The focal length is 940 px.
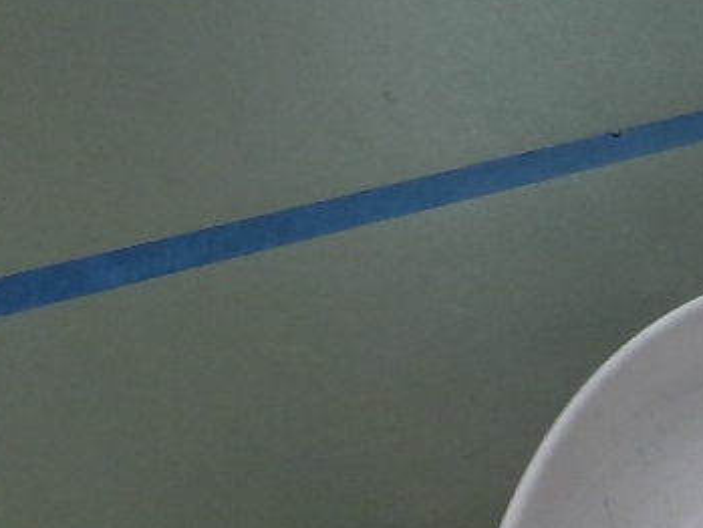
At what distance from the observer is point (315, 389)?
22.2 centimetres

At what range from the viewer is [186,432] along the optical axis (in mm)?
213

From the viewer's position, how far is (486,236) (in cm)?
24.9

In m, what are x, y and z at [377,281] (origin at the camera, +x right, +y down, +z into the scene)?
(0.007, 0.004, 0.238)

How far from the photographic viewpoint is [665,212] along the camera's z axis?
0.855 ft

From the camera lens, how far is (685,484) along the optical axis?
0.676ft

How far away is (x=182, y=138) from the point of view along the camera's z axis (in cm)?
25.0

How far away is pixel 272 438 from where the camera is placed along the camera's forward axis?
21.5cm

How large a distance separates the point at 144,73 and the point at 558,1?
12.9 centimetres

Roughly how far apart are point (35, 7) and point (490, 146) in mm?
131

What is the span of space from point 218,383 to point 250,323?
0.017 metres

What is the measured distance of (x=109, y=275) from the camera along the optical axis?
229 mm

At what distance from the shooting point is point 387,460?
0.216 m

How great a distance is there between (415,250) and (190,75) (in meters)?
0.079

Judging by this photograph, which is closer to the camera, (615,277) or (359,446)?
(359,446)

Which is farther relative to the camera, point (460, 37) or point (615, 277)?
point (460, 37)

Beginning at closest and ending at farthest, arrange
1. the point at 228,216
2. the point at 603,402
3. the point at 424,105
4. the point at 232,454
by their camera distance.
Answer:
1. the point at 603,402
2. the point at 232,454
3. the point at 228,216
4. the point at 424,105

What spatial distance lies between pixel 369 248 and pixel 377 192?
17 mm

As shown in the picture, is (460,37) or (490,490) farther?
(460,37)

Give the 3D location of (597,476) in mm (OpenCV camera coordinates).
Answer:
(52, 45, 194)

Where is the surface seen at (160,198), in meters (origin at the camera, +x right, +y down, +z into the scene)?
(-0.048, -0.016, 0.240)

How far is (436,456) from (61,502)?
8.4 centimetres

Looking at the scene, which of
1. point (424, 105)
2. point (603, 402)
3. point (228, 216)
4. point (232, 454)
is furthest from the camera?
point (424, 105)
